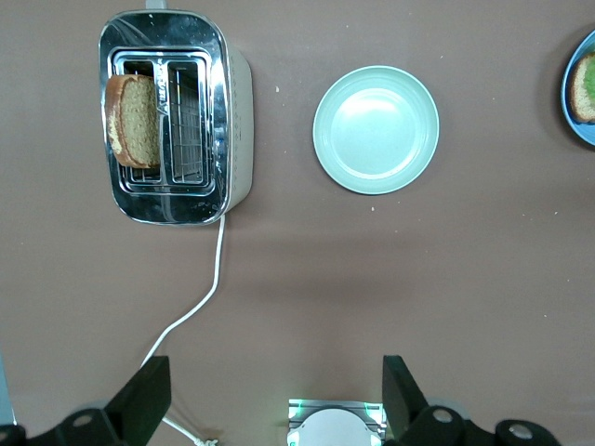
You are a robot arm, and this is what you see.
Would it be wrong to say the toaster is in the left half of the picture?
no
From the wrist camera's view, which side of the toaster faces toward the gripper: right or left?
right
